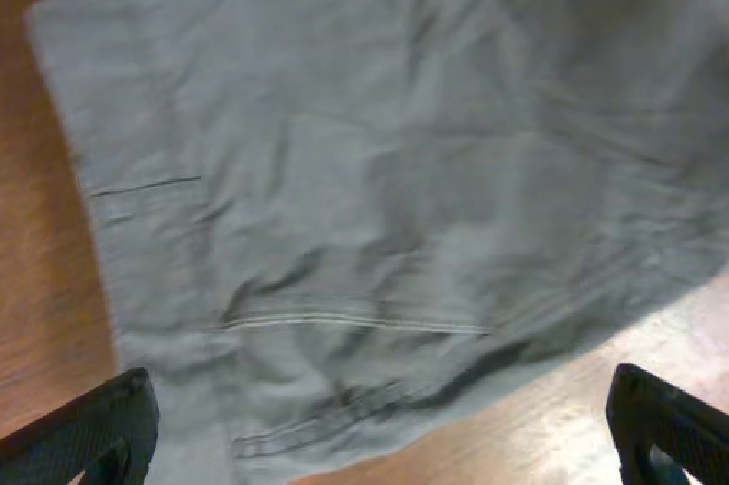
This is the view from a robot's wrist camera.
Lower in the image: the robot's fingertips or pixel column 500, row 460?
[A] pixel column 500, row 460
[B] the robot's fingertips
A
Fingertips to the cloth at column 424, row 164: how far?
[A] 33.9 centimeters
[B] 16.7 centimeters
B
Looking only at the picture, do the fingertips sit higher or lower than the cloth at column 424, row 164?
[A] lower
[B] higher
A
